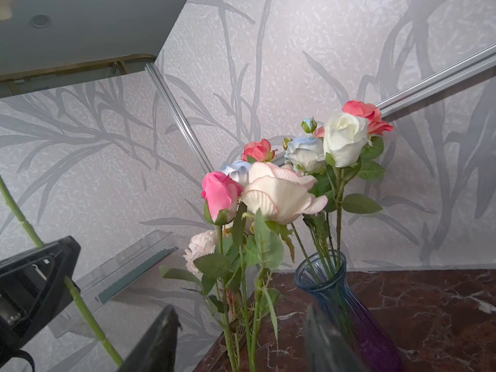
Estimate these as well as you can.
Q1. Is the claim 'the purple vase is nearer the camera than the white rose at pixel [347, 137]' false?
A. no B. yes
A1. B. yes

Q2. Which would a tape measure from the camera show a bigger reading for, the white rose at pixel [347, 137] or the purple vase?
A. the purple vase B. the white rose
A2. A. the purple vase

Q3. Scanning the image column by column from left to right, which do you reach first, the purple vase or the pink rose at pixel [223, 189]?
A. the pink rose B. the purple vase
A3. A. the pink rose

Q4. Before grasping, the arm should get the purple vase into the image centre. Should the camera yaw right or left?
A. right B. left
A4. A. right

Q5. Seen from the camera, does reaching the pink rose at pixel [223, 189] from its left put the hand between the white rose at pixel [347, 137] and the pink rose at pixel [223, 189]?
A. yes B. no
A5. B. no

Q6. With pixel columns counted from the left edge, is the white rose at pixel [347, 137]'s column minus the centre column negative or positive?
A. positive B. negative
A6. A. positive

